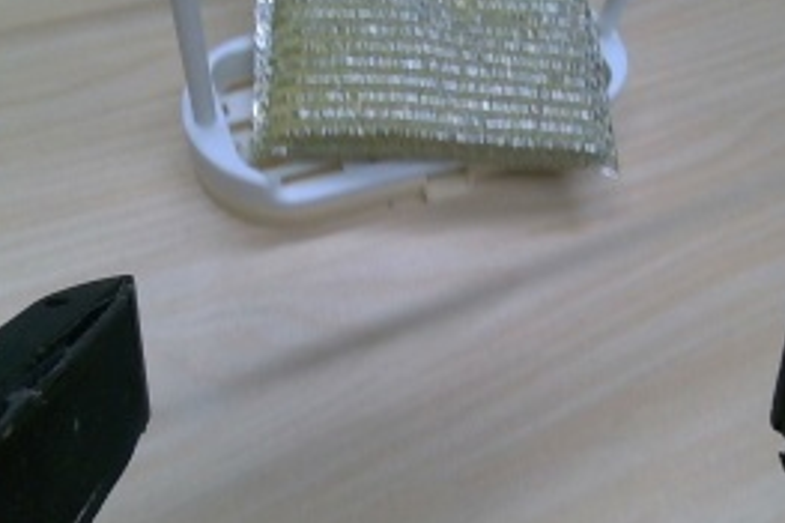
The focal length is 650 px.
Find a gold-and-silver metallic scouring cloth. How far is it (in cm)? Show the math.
Pixel: (428, 52)
Edges: (257, 43), (597, 51)
Span in the image = √((597 − 257)² + (51 − 43)²) = 340 px
Physical span ≈ 12.1 cm
Depth = focal length × physical span ÷ span in the image = 650 × 12.1 ÷ 340 = 23.1 cm
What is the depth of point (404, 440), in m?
0.199
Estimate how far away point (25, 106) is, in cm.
23.5
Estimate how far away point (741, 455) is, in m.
0.210
